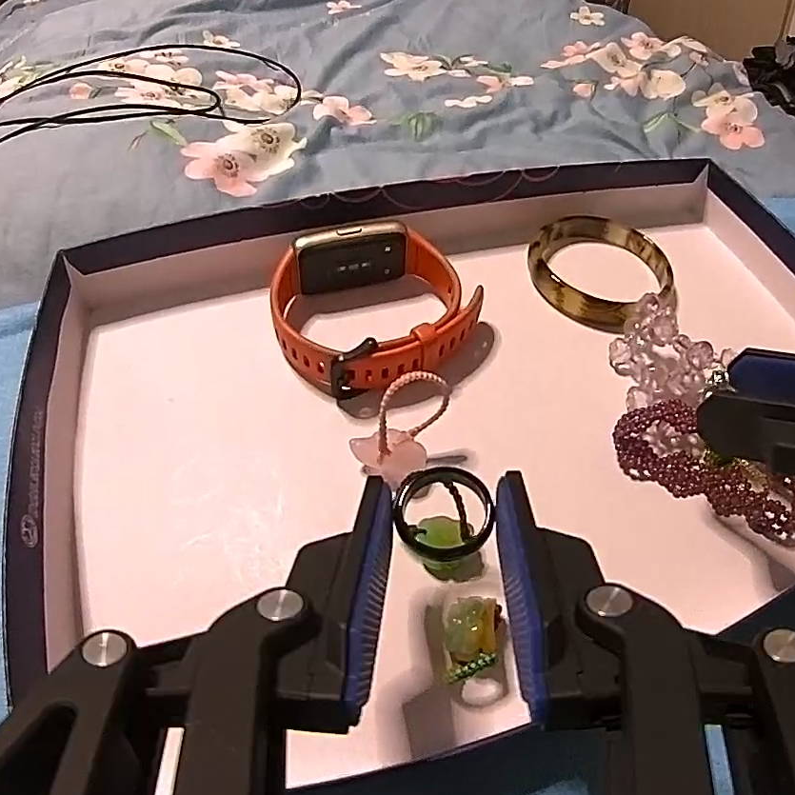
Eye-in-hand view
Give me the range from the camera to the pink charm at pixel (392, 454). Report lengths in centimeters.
Approximately 16.1 cm.

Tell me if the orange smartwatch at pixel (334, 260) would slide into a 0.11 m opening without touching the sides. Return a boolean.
True

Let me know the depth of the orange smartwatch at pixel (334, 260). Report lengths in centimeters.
Roughly 20.7 cm.

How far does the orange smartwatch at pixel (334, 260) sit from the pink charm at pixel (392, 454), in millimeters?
The distance is about 80 mm.

